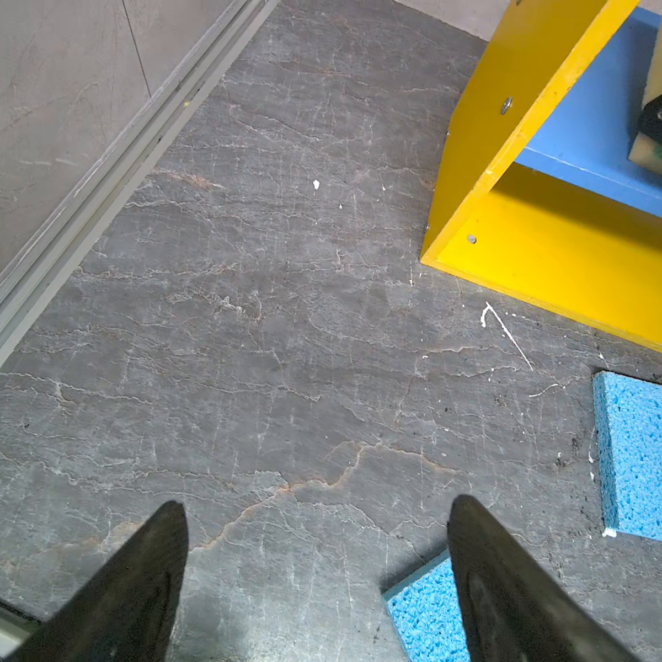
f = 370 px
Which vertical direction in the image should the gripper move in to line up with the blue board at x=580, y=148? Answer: up
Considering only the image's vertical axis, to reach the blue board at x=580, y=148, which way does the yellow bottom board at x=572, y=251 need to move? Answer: up
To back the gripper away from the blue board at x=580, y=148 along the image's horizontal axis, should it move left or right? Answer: left
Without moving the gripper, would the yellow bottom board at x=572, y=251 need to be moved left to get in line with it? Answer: yes
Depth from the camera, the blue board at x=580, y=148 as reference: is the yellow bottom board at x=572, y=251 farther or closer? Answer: farther
